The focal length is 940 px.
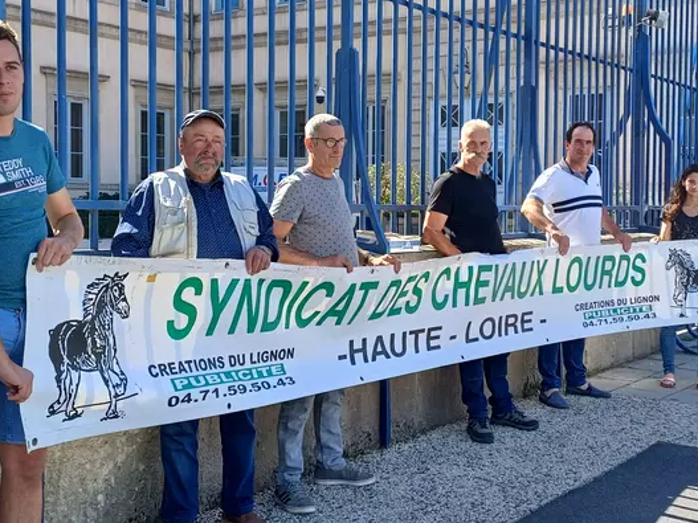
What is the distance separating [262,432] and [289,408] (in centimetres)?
26

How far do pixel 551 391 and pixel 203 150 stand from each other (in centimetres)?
358

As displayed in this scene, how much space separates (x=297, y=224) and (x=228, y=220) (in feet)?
1.88

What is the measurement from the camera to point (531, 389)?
6.82 meters

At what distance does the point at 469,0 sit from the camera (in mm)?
6403

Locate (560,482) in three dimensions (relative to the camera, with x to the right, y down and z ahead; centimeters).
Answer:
(110, 114, 486)

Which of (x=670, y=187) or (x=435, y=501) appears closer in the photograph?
(x=435, y=501)

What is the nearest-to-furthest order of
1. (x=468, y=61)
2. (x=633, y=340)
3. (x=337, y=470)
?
1. (x=337, y=470)
2. (x=468, y=61)
3. (x=633, y=340)

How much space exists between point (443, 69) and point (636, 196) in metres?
2.46

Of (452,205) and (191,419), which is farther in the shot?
(452,205)

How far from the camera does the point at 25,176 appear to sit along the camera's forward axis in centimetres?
309

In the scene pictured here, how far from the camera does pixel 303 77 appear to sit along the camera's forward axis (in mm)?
6010

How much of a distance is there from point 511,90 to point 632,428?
262 centimetres

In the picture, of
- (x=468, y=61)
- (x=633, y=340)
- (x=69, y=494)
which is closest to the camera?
(x=69, y=494)

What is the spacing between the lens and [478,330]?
562 centimetres

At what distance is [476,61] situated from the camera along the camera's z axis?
20.7 ft

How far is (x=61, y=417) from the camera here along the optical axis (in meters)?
3.45

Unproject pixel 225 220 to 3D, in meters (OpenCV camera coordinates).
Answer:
(-0.53, -0.18, 4.10)

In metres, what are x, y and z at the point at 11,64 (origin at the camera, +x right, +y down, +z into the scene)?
(-1.05, -0.62, 3.01)

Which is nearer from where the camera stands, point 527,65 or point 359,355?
point 359,355

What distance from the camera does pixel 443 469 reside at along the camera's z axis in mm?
5113

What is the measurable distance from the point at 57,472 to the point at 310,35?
100 inches

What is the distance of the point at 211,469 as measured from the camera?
4.52m
